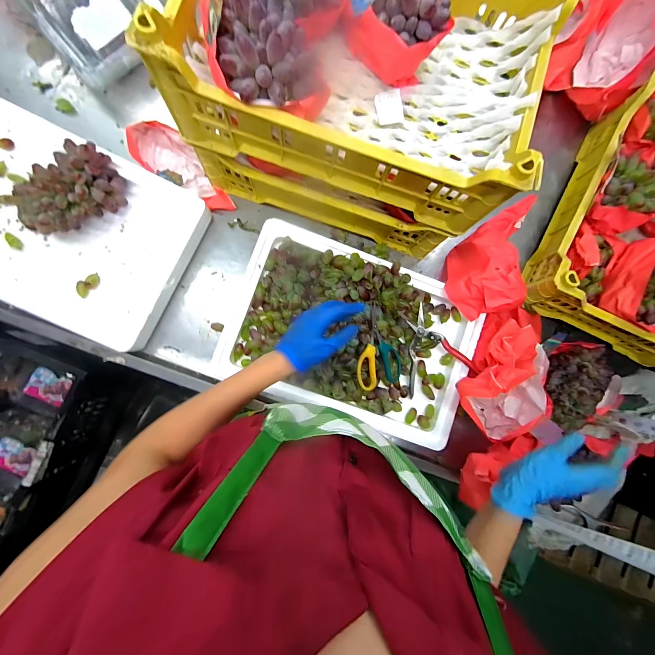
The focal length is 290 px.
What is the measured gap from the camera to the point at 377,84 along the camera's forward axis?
414 millimetres

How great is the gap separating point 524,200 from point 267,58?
509 millimetres

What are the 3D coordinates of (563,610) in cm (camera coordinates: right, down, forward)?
(87.6, 104.8, 107.7)

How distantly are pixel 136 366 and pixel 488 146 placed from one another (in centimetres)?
66.5

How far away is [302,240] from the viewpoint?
0.530 metres

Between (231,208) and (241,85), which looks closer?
(241,85)

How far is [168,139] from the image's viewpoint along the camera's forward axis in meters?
0.548

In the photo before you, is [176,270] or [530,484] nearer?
[530,484]

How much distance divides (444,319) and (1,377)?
3.197ft

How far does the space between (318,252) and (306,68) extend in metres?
0.254

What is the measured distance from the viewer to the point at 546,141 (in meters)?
0.617

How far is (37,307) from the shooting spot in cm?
50.7

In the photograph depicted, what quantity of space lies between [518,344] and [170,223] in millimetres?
660

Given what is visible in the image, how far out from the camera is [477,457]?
48.5 centimetres

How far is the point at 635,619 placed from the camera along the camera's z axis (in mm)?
873

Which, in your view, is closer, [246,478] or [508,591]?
[246,478]

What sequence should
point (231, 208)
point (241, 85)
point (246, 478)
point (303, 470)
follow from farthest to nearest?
point (231, 208), point (241, 85), point (303, 470), point (246, 478)

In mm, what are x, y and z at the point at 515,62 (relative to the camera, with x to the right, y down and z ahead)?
(269, -379, 415)

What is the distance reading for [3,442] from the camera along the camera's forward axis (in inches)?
23.52

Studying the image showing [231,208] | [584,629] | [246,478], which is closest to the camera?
[246,478]

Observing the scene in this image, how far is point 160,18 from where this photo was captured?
0.310m

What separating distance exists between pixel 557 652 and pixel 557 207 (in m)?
1.577

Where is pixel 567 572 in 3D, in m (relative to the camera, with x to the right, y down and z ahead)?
(0.883, 0.903, 1.071)
